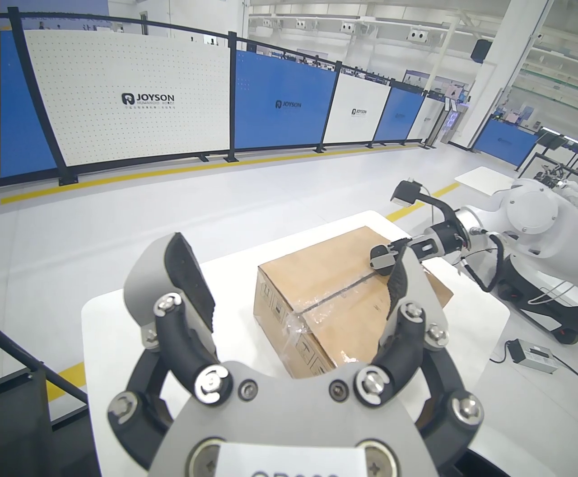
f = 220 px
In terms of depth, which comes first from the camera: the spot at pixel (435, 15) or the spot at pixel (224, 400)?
The spot at pixel (224, 400)
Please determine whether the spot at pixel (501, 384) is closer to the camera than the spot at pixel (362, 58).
Yep
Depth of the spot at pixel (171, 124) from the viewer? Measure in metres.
About 1.89m
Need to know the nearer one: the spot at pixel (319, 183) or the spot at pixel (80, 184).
The spot at pixel (80, 184)
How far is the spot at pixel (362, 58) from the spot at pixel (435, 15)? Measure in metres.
About 1.79m
